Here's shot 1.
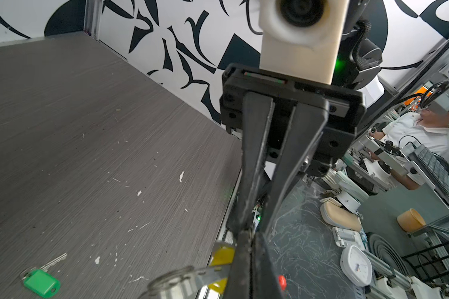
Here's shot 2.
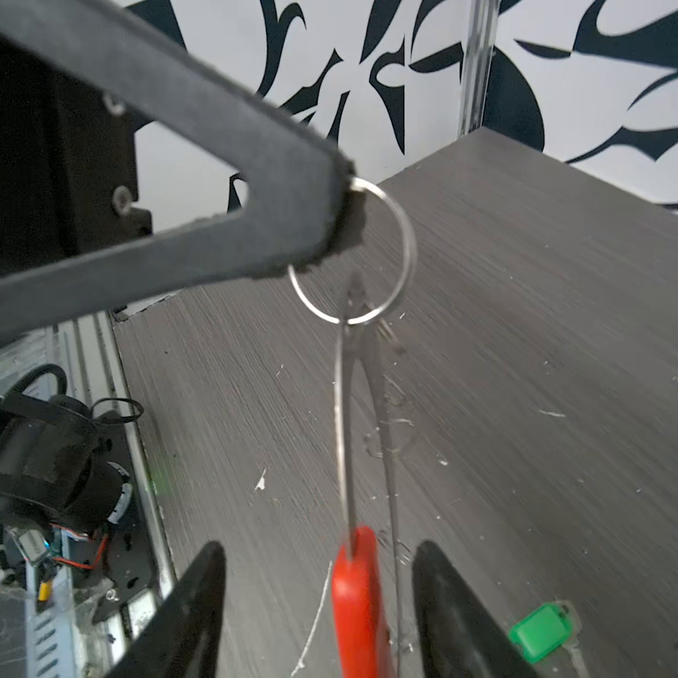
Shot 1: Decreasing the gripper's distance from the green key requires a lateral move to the left.
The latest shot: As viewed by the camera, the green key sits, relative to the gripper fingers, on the right.
